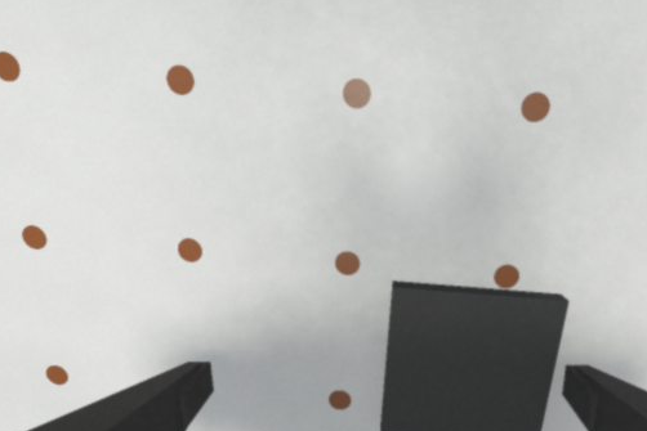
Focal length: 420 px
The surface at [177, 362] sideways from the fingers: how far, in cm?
6.8 centimetres left

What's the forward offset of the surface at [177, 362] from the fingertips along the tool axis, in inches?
0.4 inches

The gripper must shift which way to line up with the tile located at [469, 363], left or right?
Right

